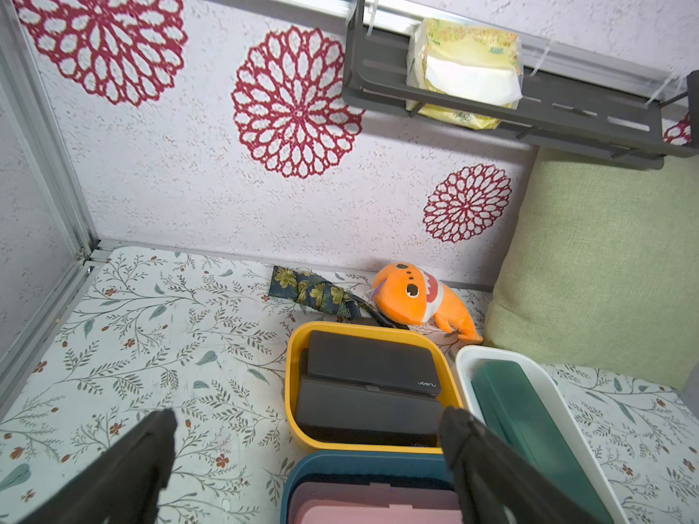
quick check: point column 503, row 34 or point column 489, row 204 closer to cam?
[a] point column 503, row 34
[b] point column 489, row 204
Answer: [a]
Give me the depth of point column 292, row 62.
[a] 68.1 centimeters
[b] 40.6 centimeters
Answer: [b]
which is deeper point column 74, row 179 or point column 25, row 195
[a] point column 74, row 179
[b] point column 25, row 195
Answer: [a]
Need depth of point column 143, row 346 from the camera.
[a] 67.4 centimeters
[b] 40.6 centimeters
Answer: [b]
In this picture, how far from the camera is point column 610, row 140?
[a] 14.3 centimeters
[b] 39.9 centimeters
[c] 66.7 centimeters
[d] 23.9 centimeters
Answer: [b]
